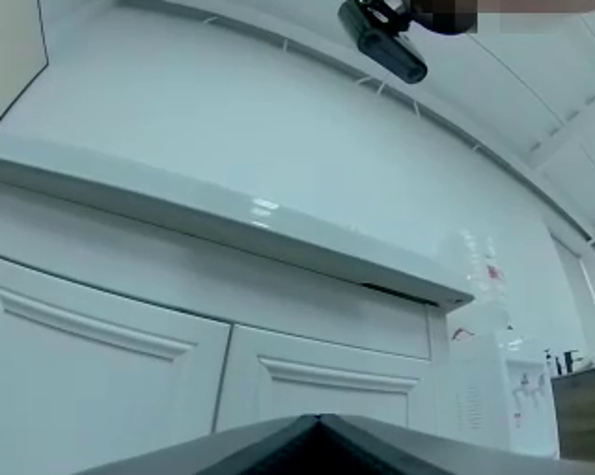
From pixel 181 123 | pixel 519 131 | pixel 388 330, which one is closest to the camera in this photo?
pixel 388 330

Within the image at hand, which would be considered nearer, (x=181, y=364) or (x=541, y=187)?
(x=181, y=364)

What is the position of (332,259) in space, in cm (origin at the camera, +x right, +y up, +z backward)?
(4.6, -2.8, -36.0)

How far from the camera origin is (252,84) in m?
1.58

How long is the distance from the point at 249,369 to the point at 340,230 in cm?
20.8

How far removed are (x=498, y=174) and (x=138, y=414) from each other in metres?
3.04

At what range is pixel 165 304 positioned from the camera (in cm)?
28.6

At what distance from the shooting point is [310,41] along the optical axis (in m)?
1.92

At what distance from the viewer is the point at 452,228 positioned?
4.910ft

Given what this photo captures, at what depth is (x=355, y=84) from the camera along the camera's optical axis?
2.06 meters

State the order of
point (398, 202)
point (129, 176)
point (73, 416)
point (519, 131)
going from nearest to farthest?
point (73, 416) → point (129, 176) → point (398, 202) → point (519, 131)

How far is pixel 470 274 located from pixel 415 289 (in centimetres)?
77.0

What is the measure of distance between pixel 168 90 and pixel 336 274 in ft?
4.61

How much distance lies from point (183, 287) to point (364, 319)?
23.8 cm

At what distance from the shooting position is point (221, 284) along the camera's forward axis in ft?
1.06

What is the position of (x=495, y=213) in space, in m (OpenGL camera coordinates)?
(1.469, 0.223, -1.845)

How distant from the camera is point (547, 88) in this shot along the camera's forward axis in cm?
183.6

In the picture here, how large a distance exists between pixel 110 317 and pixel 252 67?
184.7cm

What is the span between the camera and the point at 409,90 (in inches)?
82.70

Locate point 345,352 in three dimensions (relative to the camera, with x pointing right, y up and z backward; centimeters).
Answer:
(6.0, -14.2, -32.4)

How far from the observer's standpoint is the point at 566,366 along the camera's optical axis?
1146mm

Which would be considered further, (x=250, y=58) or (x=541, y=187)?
(x=541, y=187)
